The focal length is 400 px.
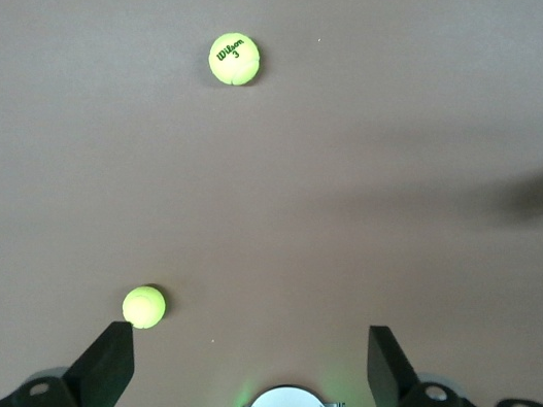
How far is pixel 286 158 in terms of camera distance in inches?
24.37

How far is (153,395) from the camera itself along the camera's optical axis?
2.483ft

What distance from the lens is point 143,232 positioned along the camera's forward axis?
66.3 cm

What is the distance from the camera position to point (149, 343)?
725 mm

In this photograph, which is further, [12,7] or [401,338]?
[401,338]

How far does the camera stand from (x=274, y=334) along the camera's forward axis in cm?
70.8

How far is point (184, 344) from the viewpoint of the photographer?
28.44 inches

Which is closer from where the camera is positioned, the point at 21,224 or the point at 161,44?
the point at 161,44

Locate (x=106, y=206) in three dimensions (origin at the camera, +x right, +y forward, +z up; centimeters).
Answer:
(-26.9, 65.3, -0.5)

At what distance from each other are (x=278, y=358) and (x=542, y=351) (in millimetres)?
466

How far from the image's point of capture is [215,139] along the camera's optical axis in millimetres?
615

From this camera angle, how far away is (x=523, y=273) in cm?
65.8

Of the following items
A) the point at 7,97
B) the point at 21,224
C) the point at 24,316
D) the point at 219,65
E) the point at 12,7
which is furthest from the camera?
the point at 24,316

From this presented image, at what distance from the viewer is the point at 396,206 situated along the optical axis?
24.95 inches

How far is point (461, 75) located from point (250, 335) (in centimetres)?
54.2

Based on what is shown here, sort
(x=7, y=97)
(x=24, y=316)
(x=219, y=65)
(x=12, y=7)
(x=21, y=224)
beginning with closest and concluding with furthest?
(x=219, y=65), (x=12, y=7), (x=7, y=97), (x=21, y=224), (x=24, y=316)

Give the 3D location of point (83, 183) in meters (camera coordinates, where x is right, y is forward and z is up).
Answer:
(-0.302, 0.643, 0.032)

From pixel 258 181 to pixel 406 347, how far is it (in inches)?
15.58

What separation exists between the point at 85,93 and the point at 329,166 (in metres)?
0.388

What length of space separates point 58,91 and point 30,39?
0.262 feet

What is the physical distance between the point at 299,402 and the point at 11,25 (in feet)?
2.495

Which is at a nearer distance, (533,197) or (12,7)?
(12,7)

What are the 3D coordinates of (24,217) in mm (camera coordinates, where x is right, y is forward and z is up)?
(-410, 663, -24)
